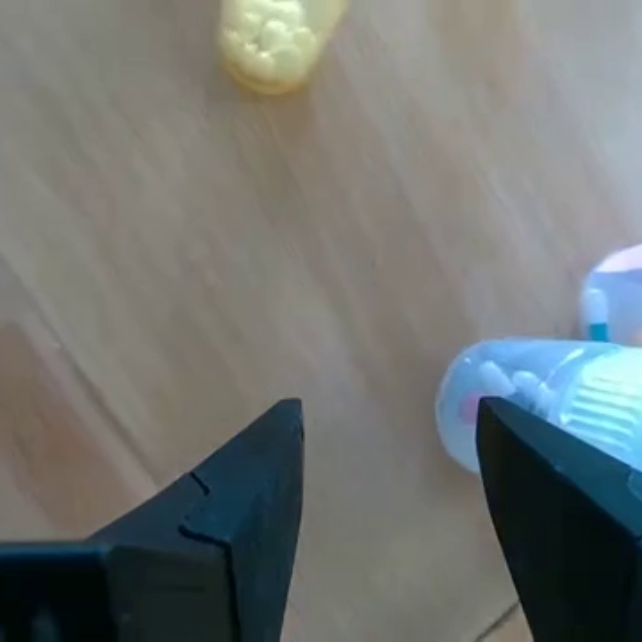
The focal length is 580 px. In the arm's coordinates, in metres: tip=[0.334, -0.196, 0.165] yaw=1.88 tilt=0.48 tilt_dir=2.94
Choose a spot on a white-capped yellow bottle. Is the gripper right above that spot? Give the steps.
White-capped yellow bottle: at (275, 32)
Spot straight below the gripper: (279, 378)
Gap right in the picture ≈ -0.022 m
Gap up in the picture ≈ 0.082 m
Picture right, in the arm's axes = (cos(yaw), sin(yaw)) = (cos(1.88), sin(1.88)) = (-0.304, 0.953)
Picture up, in the arm's axes = (-sin(yaw), cos(yaw)) = (-0.953, -0.304)
Move = gap right × picture right + gap up × picture up = -0.022 × (-0.304, 0.953) + 0.082 × (-0.953, -0.304) = (-0.071, -0.046) m
New position = tip + move = (0.334, -0.196) + (-0.071, -0.046) = (0.263, -0.242) m
Distance to move = √((-0.071)² + (-0.046)²) = 0.085 m
Lined up (within 0.02 m)? 0.085 ≥ 0.02, so no
